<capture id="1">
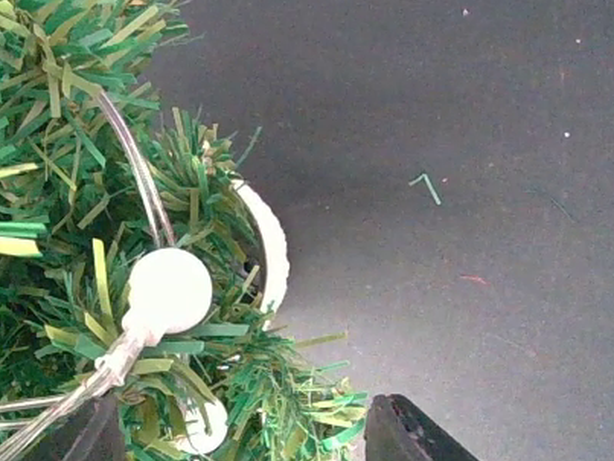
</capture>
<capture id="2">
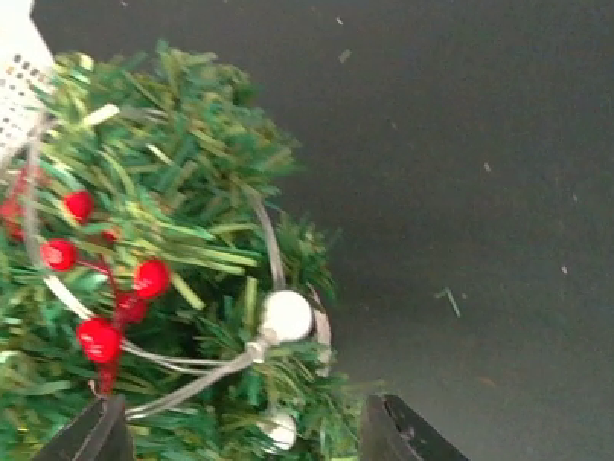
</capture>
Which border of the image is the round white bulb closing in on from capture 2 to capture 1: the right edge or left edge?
Left edge.
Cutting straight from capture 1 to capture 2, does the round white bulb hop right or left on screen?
Right.
